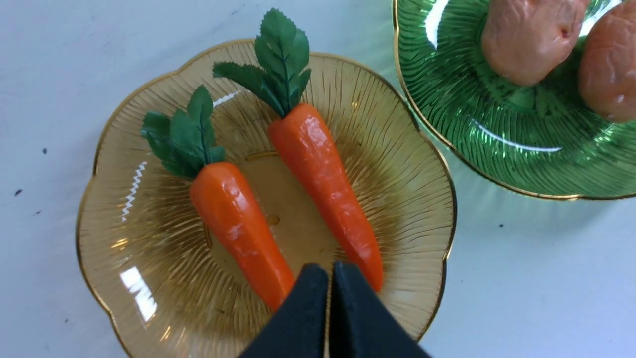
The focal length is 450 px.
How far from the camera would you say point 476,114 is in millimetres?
348

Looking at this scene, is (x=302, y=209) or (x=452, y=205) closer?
(x=452, y=205)

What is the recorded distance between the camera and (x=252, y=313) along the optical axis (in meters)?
0.33

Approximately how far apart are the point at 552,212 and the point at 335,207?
0.18 m

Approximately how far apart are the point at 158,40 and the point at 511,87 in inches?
11.01

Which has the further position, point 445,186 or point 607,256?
point 607,256

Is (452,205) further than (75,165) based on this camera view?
No

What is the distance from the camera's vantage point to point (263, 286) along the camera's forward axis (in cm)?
29.6

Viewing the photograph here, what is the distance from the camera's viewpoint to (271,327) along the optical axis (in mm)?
83

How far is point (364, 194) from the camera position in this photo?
0.34m

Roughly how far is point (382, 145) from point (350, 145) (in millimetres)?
27

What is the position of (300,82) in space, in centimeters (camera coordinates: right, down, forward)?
(-1.3, -7.0, 30.6)

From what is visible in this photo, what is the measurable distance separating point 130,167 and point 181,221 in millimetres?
52

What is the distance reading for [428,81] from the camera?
0.34 metres

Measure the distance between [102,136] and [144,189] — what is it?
44 mm

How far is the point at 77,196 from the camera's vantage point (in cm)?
33.3

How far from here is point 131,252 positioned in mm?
315

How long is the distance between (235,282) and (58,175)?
154mm

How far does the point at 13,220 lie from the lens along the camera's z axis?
33.0 centimetres

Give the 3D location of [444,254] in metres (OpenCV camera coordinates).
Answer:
(0.084, 0.047, 0.302)

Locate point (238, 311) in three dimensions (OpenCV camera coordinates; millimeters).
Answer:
(-59, 91, 325)
